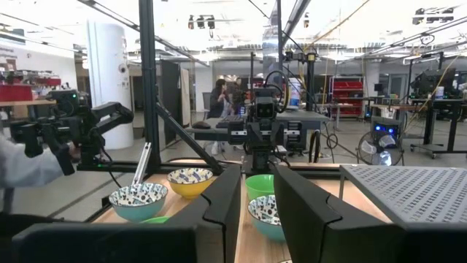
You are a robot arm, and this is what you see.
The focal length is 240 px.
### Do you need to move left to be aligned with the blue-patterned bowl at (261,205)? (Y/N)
N

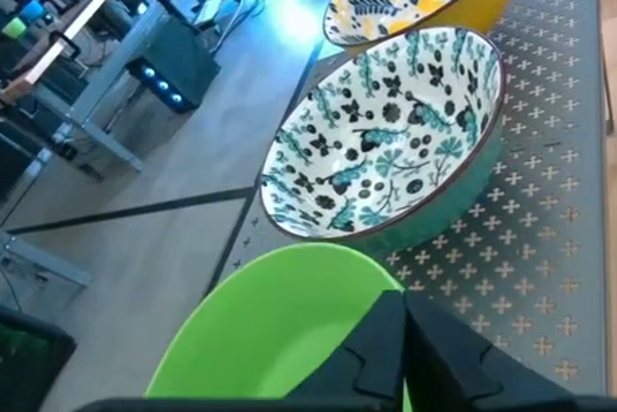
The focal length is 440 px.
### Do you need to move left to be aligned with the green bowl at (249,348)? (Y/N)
Y

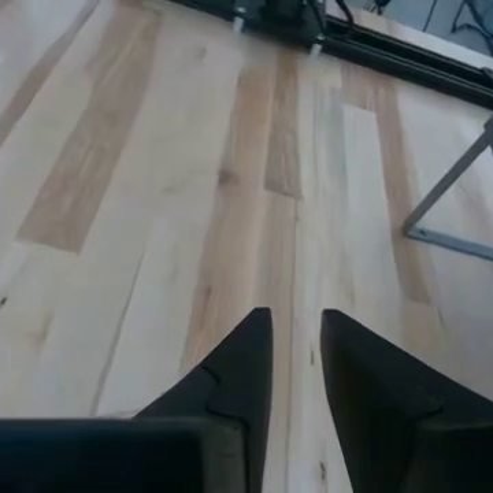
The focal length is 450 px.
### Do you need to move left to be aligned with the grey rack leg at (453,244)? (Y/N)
N

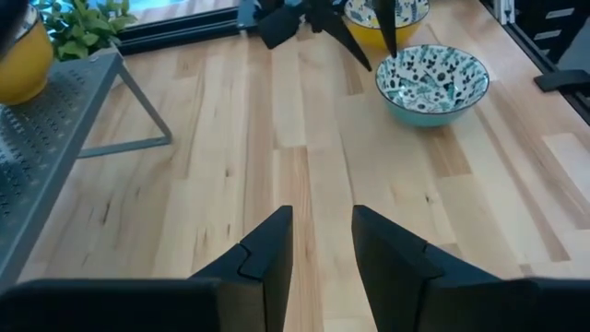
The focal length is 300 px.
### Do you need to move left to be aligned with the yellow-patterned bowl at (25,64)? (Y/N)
Y

